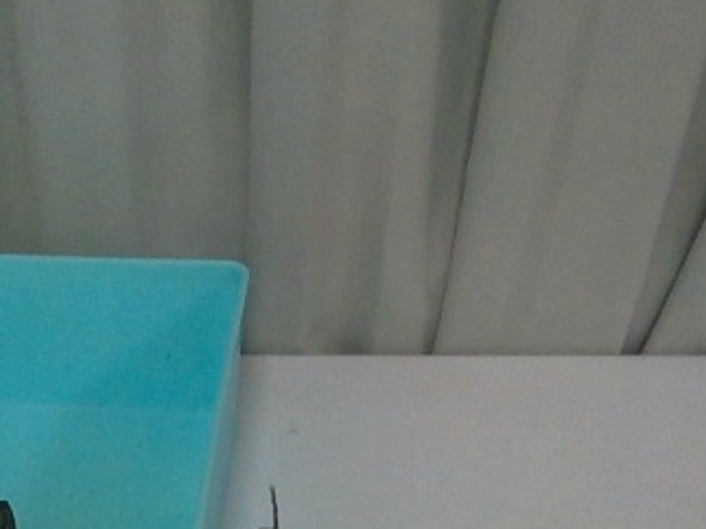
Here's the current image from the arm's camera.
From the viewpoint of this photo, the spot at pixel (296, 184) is 525 mm away.
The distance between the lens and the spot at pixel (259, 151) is 510 mm.
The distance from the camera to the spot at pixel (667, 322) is 607 mm.
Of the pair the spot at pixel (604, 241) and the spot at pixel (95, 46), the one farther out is the spot at pixel (604, 241).
